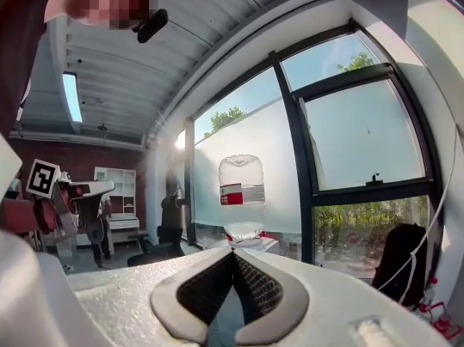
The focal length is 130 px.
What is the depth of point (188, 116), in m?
2.089
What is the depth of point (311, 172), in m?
0.836
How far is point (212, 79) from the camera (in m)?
1.359
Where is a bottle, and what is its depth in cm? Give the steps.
Pixel: (240, 173)
Edges: (239, 155), (245, 239)
Apparent size = √((245 - 239)² + (239 - 155)²) = 84 px
Physical size ≈ 41.1 cm
Depth = focal length · physical size / apparent size = 130 · 41.1 / 84 = 63.6 cm
